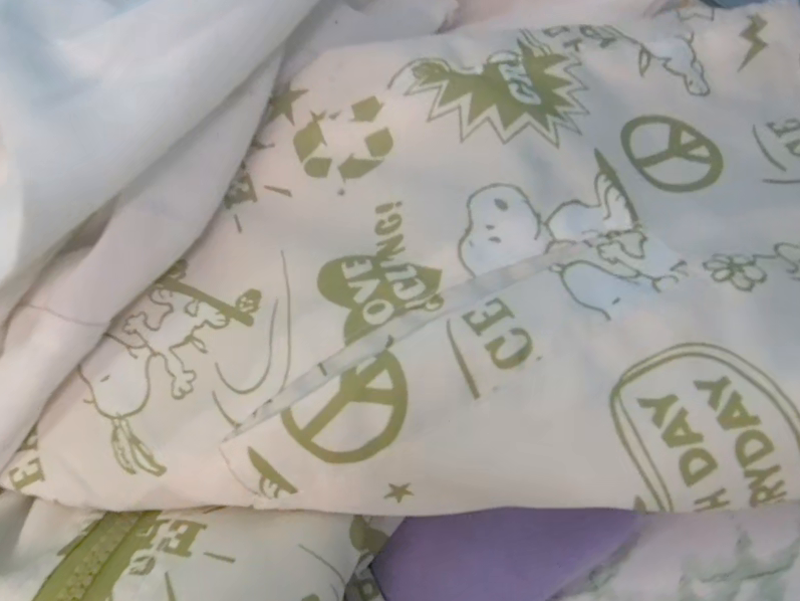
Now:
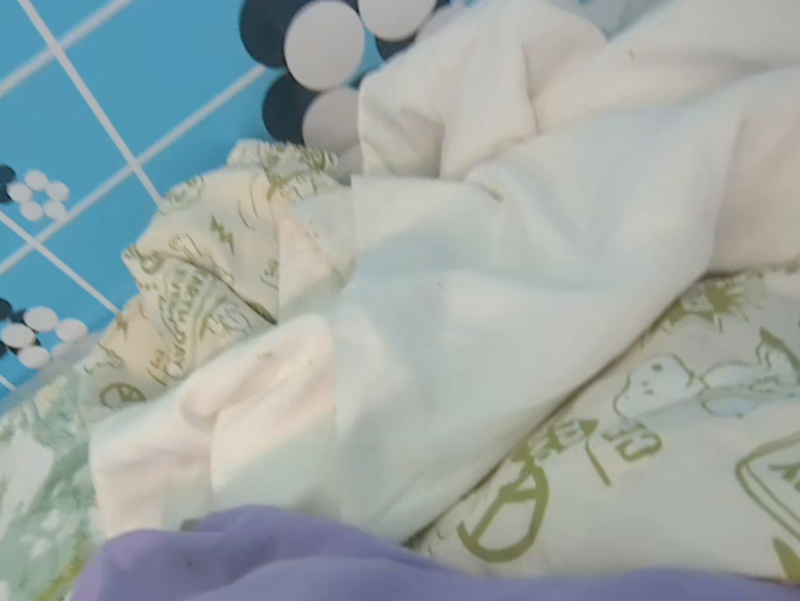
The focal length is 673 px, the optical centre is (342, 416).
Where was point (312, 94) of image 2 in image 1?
hidden
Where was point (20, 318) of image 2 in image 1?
out of view
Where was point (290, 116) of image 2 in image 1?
hidden
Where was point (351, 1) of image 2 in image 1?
out of view
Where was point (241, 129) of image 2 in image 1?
hidden
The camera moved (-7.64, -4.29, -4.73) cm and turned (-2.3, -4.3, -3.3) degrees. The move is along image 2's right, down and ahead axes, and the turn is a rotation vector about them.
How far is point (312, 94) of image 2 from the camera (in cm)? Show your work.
Same point in image 1: hidden, so can't triangulate
Depth: about 47.8 cm
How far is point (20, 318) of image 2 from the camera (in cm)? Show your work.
Same point in image 1: out of view, so can't triangulate
Depth: about 54.2 cm
